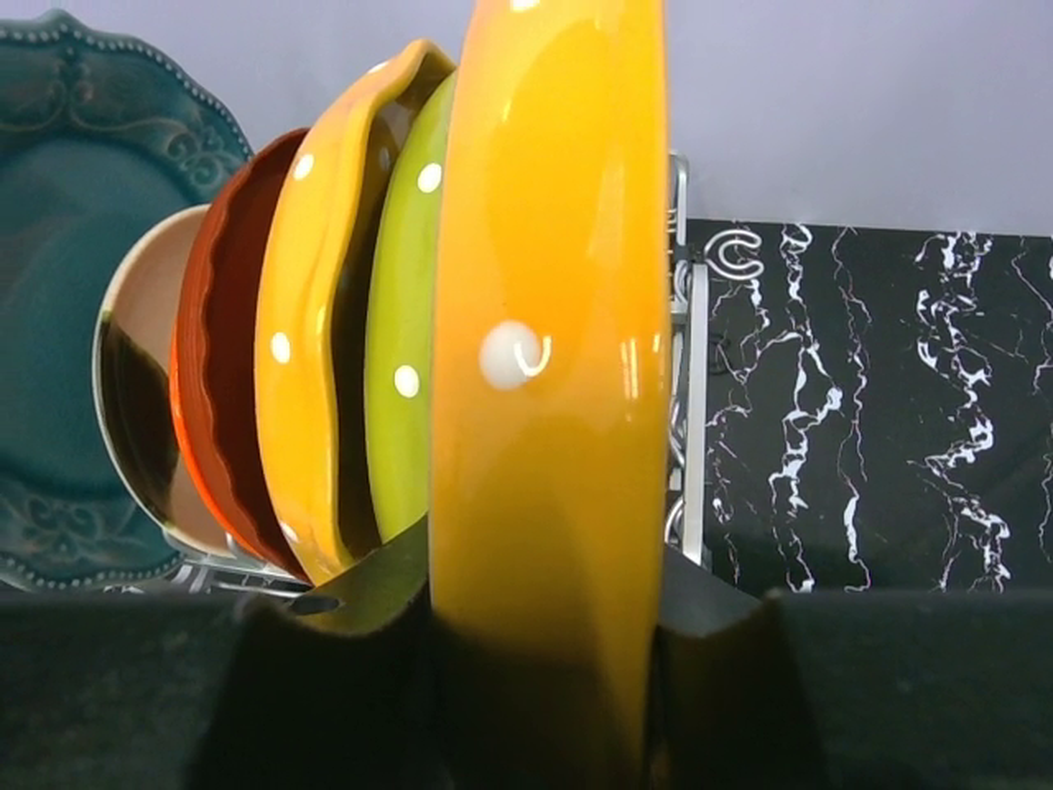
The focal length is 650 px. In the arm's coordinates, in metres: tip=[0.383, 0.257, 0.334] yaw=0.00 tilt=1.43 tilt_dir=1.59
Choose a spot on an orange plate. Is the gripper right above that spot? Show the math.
Orange plate: pixel (550, 374)
Going straight down, the gripper lands at: (525, 486)
Gap right in the picture ≈ 0.013 m
Gap up in the picture ≈ -0.025 m (as if seen from straight overhead; perspective puts the point's pixel above the landing spot)
Picture right, in the arm's axes = (cos(yaw), sin(yaw)) = (cos(0.00), sin(0.00)) = (1.000, 0.000)
Picture up, in the arm's axes = (-sin(yaw), cos(yaw)) = (0.000, 1.000)
Move = gap right * picture right + gap up * picture up = 0.013 * (1.000, 0.000) + (-0.025) * (0.000, 1.000) = (0.013, -0.025) m
New position = tip + move = (0.383, 0.257) + (0.013, -0.025) = (0.396, 0.232) m
Distance to move = sqrt(0.013^2 + (-0.025)^2) = 0.028 m
Lined up (within 0.02 m)? 0.028 >= 0.02, so no
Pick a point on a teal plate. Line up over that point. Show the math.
Teal plate: pixel (115, 144)
Going straight down, the gripper lands at: (525, 486)
Gap right in the picture ≈ -0.154 m
Gap up in the picture ≈ 0.146 m
Picture right, in the arm's axes = (cos(yaw), sin(yaw)) = (cos(0.00), sin(0.00)) = (1.000, 0.000)
Picture up, in the arm's axes = (-sin(yaw), cos(yaw)) = (0.000, 1.000)
Move = gap right * picture right + gap up * picture up = -0.154 * (1.000, 0.000) + 0.146 * (0.000, 1.000) = (-0.154, 0.146) m
New position = tip + move = (0.383, 0.257) + (-0.154, 0.146) = (0.229, 0.403) m
Distance to move = sqrt((-0.154)^2 + 0.146^2) = 0.212 m
Lined up to begin with (within 0.02 m)? 0.212 >= 0.02, so no
